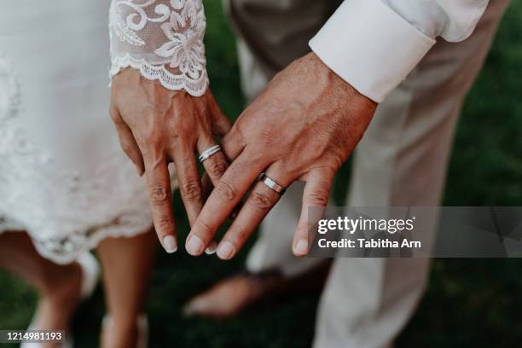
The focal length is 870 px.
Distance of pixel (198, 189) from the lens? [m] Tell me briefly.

Depth: 0.885 metres.

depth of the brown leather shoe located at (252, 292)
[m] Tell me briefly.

The camera is 1.389 metres from the brown leather shoe located at (252, 292).

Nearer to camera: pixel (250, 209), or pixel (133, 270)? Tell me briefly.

Going with pixel (250, 209).

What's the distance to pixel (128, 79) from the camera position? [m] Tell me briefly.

0.875 metres from the camera.

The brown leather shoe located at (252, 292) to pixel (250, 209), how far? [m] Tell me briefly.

Estimated: 0.540 metres.

